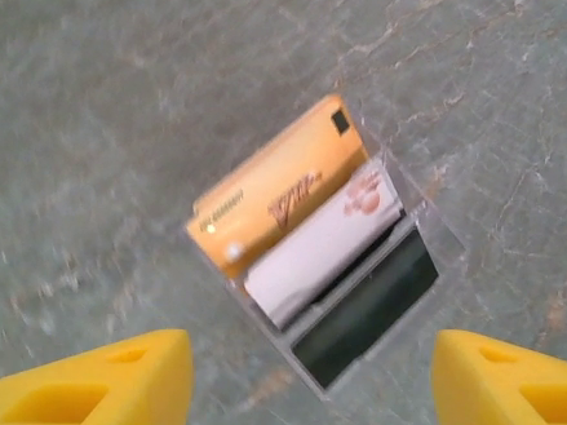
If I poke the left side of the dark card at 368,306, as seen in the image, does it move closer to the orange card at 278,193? no
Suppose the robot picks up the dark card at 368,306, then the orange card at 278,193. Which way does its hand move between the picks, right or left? left
